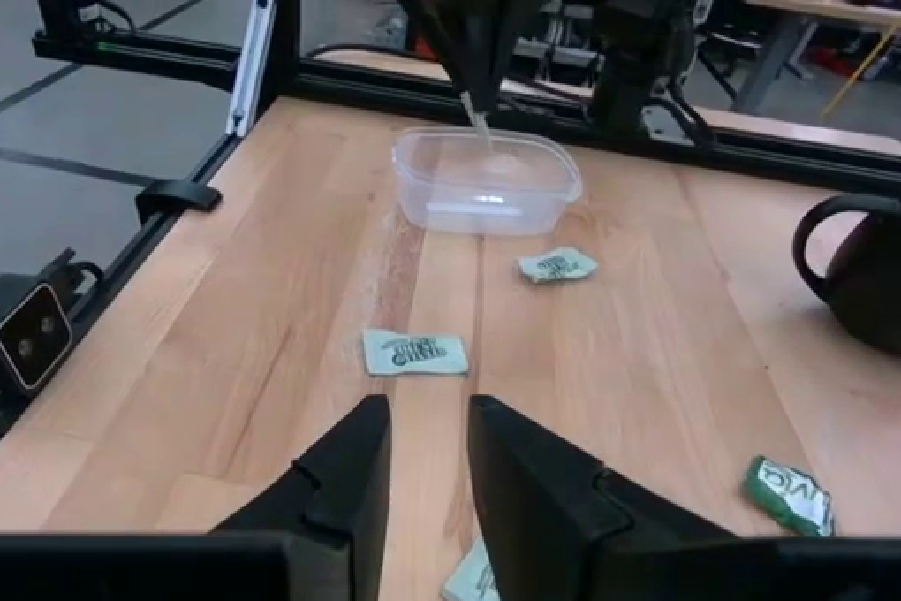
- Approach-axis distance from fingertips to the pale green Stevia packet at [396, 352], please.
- The pale green Stevia packet at [396, 352] is 21.9 cm ahead.
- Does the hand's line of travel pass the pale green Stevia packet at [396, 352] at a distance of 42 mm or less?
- no
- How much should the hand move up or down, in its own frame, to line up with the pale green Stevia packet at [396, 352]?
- For the arm to point straight at the pale green Stevia packet at [396, 352], its up/down shift in the gripper's frame is 8.5 cm down.
